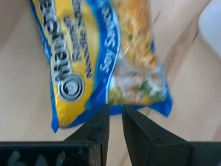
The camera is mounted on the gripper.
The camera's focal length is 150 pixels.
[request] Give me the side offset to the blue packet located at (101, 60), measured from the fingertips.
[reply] 1.1 centimeters to the left, approximately.
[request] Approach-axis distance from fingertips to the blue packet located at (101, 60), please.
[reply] The blue packet located at (101, 60) is 3.0 centimeters ahead.
